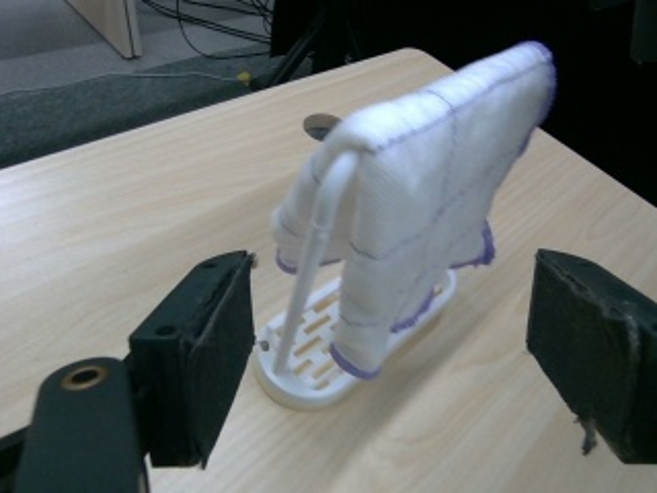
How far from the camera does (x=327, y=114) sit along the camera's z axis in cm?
48.4

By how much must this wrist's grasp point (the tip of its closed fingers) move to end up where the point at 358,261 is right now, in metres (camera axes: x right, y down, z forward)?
(-0.006, -0.002, 0.055)

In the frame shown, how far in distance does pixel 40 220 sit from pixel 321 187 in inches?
10.86

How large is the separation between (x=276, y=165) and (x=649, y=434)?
37.9cm

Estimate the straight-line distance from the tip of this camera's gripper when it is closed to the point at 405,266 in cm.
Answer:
7.2

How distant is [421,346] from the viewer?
32.2 centimetres

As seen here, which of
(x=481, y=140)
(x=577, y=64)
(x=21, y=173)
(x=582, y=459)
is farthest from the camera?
(x=577, y=64)

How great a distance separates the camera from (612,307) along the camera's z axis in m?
0.072

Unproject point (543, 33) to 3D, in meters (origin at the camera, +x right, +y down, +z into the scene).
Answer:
(0.489, -0.485, 0.980)

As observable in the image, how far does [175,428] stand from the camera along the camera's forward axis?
0.065 metres

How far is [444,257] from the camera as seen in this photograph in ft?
0.729

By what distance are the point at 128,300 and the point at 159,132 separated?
0.589 ft

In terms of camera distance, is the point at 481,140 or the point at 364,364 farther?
the point at 364,364

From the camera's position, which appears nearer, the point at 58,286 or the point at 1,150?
the point at 58,286

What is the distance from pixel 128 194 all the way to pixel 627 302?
0.363m

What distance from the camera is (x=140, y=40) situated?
1622mm

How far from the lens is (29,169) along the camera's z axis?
14.29 inches

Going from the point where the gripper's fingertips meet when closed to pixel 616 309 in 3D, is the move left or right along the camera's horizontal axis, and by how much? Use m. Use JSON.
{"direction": "right", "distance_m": 0.031}

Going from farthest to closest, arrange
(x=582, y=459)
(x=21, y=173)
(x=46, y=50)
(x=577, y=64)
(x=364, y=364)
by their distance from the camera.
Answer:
(x=46, y=50) > (x=577, y=64) > (x=21, y=173) > (x=582, y=459) > (x=364, y=364)

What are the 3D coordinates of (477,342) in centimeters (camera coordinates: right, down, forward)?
(11.4, 7.3, 33.2)

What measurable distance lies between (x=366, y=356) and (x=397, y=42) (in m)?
1.330

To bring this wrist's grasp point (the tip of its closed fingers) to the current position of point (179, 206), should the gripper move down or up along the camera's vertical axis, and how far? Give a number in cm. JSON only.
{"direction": "up", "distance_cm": 4.0}

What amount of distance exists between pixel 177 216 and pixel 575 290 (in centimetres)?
32.5

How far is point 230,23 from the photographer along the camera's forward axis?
5.944 ft

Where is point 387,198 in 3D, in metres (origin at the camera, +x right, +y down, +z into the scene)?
(0.020, -0.016, 0.149)

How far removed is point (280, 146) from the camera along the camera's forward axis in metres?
0.435

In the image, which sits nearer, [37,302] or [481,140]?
[481,140]
